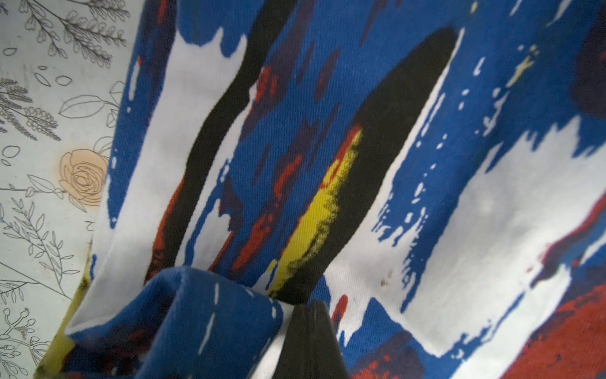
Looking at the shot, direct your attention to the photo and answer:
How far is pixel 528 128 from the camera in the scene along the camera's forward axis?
7.7 cm

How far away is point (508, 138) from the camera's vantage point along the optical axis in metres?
0.079

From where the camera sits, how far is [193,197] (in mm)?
94

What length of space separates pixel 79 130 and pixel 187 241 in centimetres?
6.7

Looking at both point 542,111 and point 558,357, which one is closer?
point 542,111

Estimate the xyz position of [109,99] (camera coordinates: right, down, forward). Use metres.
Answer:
(-0.087, -0.037, 0.093)

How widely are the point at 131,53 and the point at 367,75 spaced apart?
0.097 m

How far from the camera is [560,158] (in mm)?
76

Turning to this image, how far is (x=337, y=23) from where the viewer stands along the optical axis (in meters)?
0.076

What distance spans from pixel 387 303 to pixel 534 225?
0.066 meters

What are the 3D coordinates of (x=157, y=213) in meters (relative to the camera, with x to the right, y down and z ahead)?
(-0.066, 0.010, 0.094)

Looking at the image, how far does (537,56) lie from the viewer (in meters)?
0.074

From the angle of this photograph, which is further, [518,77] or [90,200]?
[90,200]

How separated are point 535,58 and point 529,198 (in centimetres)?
4.6

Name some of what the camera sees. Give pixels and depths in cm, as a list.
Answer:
- cloth (328, 131): 8.6 cm

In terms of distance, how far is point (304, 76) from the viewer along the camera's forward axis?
82 mm

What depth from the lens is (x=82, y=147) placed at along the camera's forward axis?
9.7 cm
